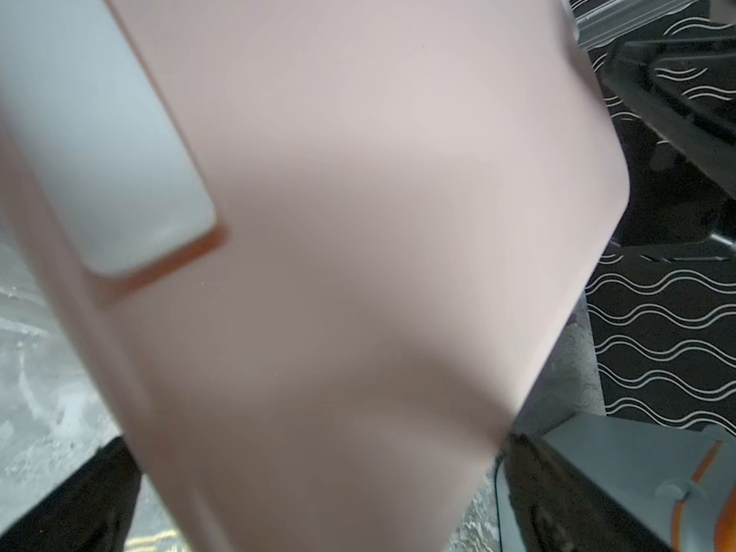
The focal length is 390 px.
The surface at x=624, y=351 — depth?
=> The surface at x=624, y=351 sits about 59.7cm away.
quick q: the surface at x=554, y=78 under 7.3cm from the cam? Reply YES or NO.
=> NO
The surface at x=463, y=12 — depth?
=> Its depth is about 11.2cm.
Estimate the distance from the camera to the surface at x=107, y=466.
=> Looks like 8.1cm.
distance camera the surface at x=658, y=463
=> Approximately 36.1cm.
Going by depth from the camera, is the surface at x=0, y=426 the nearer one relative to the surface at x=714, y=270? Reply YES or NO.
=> YES
